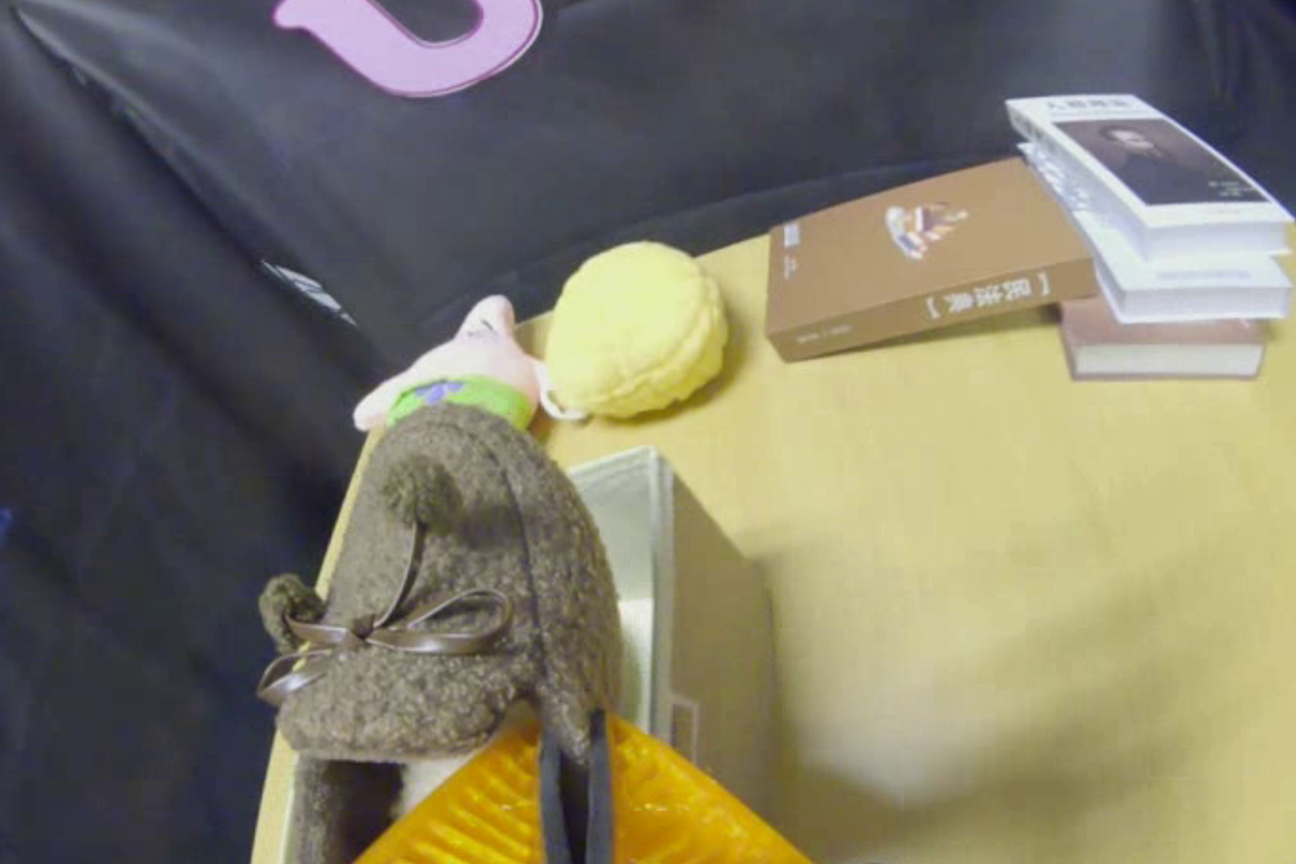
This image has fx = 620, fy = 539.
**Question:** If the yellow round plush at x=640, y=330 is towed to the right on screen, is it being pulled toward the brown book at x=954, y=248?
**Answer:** yes

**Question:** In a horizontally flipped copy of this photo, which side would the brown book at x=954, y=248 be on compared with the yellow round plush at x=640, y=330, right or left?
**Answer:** left

